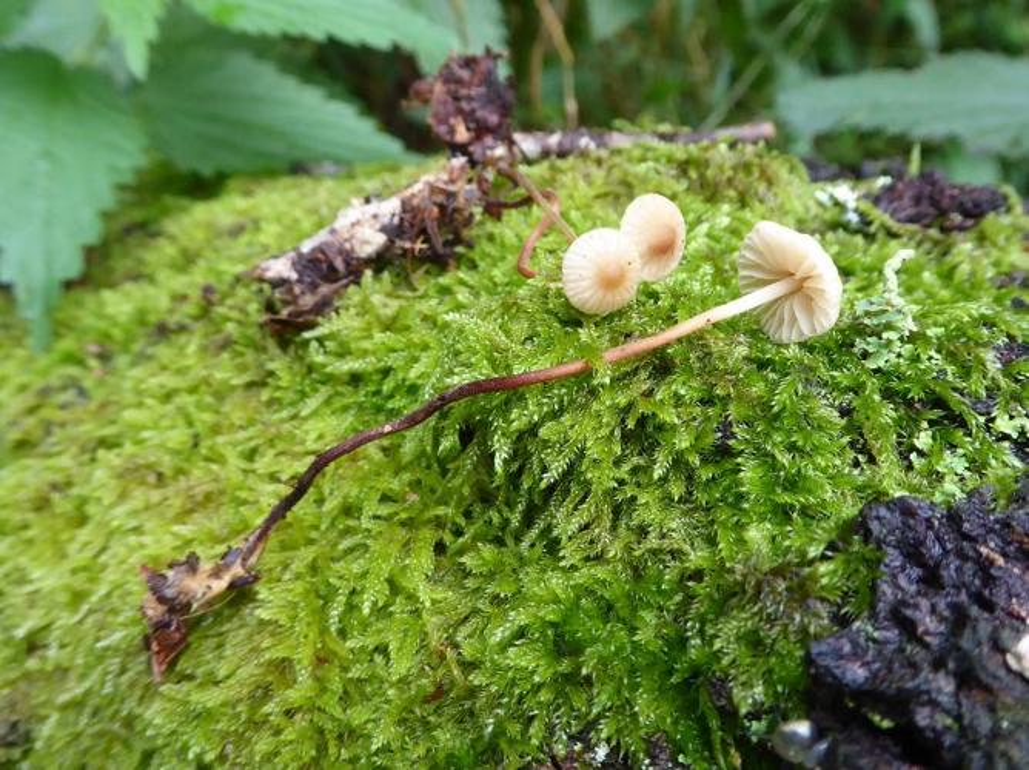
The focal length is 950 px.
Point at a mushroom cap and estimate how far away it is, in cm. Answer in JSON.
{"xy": [791, 262], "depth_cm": 8.9}
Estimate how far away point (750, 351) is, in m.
0.092
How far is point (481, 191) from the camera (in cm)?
11.7
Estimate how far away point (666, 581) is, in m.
0.082
